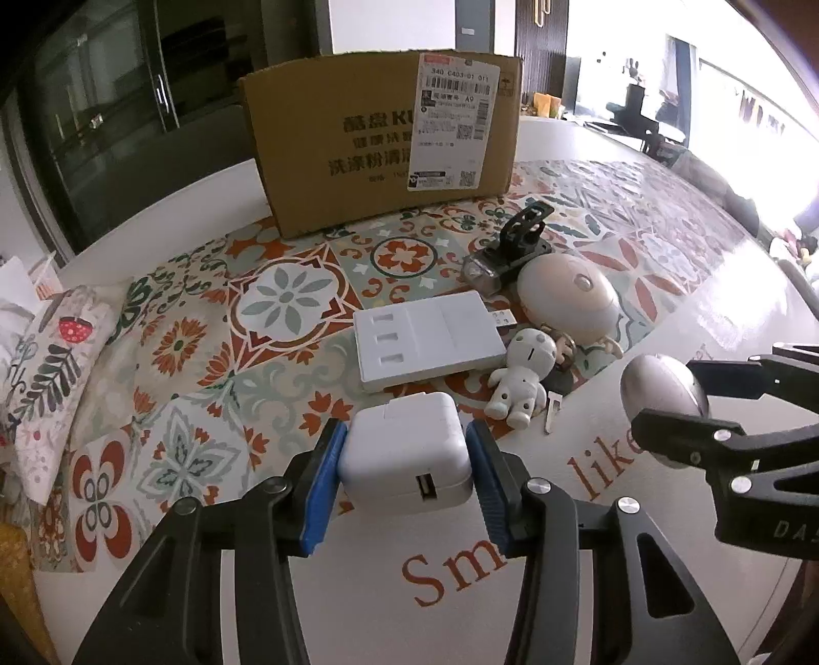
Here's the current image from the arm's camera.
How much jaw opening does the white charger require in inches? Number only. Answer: 1.7
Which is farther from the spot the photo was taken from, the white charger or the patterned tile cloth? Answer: patterned tile cloth
